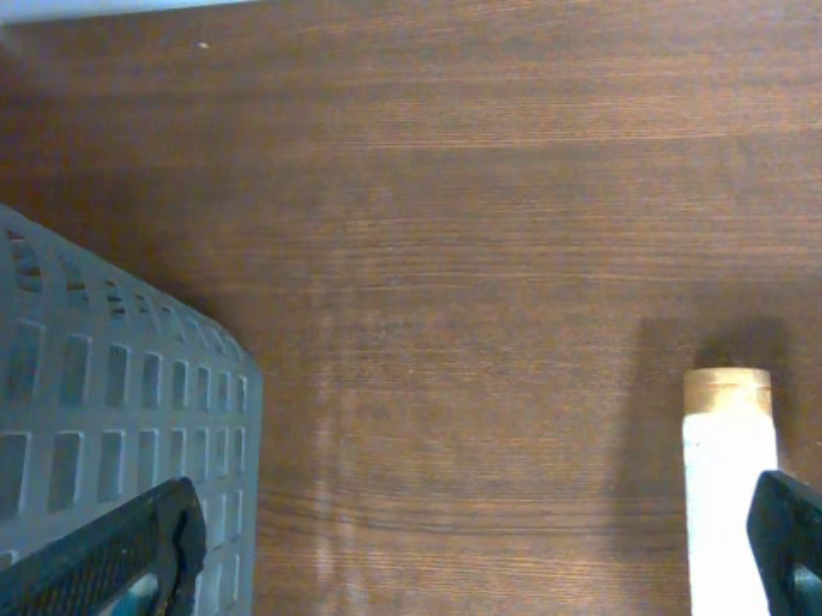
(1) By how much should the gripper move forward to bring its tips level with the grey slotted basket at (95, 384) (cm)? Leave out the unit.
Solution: 11.1
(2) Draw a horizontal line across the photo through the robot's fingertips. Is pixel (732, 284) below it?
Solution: no
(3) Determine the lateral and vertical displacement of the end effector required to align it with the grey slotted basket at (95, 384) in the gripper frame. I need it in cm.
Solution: 15.1 to the left; 5.0 down
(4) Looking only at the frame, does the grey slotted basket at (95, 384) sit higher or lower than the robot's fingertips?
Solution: higher
